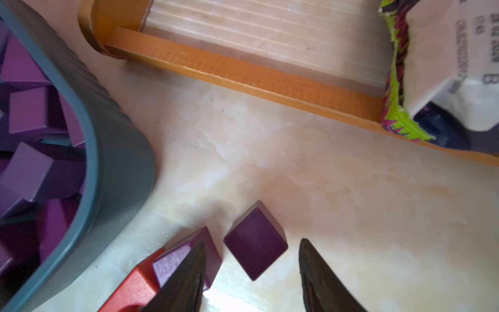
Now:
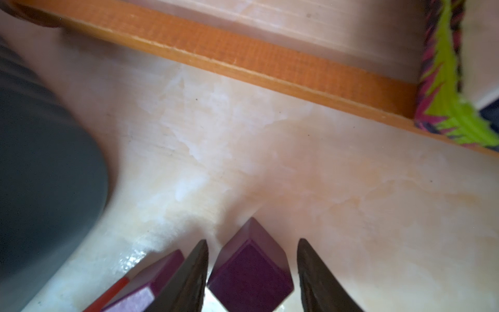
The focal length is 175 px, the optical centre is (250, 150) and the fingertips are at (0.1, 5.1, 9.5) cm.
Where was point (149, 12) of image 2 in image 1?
[194, 50]
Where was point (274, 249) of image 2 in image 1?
[275, 223]
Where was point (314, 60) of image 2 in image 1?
[311, 82]
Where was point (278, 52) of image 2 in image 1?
[285, 76]
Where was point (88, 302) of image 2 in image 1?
[132, 266]
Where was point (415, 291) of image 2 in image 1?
[398, 266]
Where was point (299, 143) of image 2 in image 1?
[301, 144]
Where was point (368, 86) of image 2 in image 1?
[351, 100]
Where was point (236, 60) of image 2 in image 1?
[255, 82]
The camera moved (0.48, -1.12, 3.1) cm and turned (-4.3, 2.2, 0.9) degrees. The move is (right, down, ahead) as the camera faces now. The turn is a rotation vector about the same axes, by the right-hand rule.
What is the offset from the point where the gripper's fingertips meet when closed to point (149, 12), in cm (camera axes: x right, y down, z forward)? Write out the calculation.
Match in image 1: (194, 50)
Lens distortion: small
With the camera's turn undone = (194, 50) rotated by (4.3, -2.2, -0.9) degrees = (182, 31)
Shift in x = 182 − 149 = 33 px
Pixels from centre = 182 − 250 = -68 px
Depth = (focal length × move right − pixels from centre × move ahead) ÷ shift = (175 × 0.48 − (-68) × 3.1) ÷ 33 = (84 − (-210.8)) ÷ 33 = 294.8 ÷ 33 = 8.9 cm
Right of the camera ≈ -5.2 cm
Down from the camera ≈ -6.6 cm
From the fingertips = (right, down, depth) − fingertips = (-5.2, -6.6, 8.9) − (0.1, 5.1, 9.5) = (-5.3, -11.7, -0.6) cm
Between the fingers? no
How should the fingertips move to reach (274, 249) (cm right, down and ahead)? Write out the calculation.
Match in image 1: (275, 223)
Lens distortion: small
With the camera's turn undone = (275, 223) rotated by (4.3, -2.2, -0.9) degrees = (269, 207)
Shift in y = 207 − 249 = -42 px
Pixels from centre = 207 − 150 = 57 px
Depth = (focal length × move down − pixels from centre × move ahead) ÷ shift = (175 × (-1.12) − 57 × 3.1) ÷ (-42) = (-196 − 176.7) ÷ (-42) = -372.7 ÷ (-42) = 8.9 cm
Right of the camera ≈ 1.2 cm
Down from the camera ≈ 4.7 cm
From the fingertips = (right, down, depth) − fingertips = (1.2, 4.7, 8.9) − (0.1, 5.1, 9.5) = (1.1, -0.4, -0.6) cm
Between the fingers? yes
